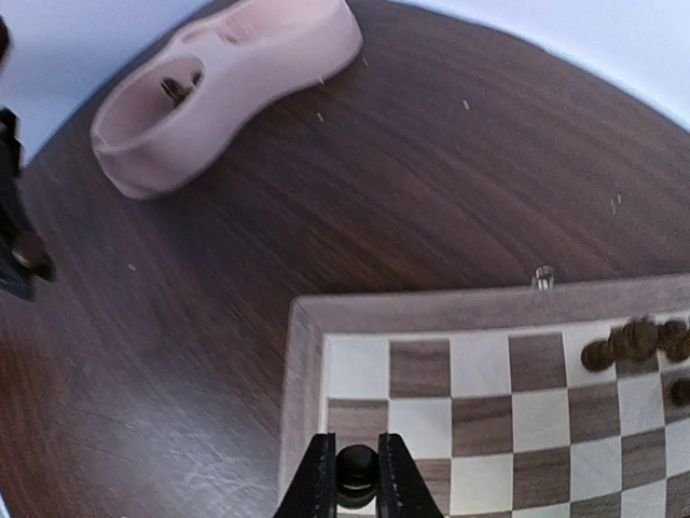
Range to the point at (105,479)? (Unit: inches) 7.5 inches from the camera.
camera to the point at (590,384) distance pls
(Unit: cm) The camera is 15.2 centimetres from the point at (590,384).
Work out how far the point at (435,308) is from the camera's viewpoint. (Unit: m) It's about 0.185 metres away.
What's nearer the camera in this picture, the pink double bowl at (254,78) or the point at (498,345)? It's the point at (498,345).
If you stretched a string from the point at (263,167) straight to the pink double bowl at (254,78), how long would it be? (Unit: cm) Around 8.9 centimetres.
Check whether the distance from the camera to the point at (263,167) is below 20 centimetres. No.
